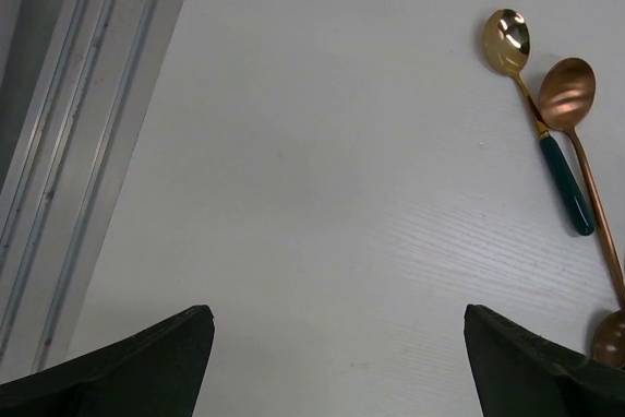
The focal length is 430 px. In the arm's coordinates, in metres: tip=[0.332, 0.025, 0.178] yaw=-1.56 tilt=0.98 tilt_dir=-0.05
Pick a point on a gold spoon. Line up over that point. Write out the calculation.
Gold spoon: at (568, 90)
Where the gripper would land: (325, 309)
Gap right in the image ~ 0.180 m
Gap up in the image ~ 0.161 m
Image right, in the arm's axes = (cos(yaw), sin(yaw)) = (cos(-1.56), sin(-1.56)) = (0.011, -1.000)
Image up, in the arm's axes = (-sin(yaw), cos(yaw)) = (1.000, 0.011)
Move = gap right * image right + gap up * image up = 0.180 * (0.011, -1.000) + 0.161 * (1.000, 0.011) = (0.163, -0.178) m
Target = tip + move = (0.332, 0.025) + (0.163, -0.178) = (0.495, -0.153) m
Distance to move = sqrt(0.163**2 + (-0.178)**2) = 0.241 m
Lined up before the move (within 0.02 m)? 0.241 >= 0.02, so no
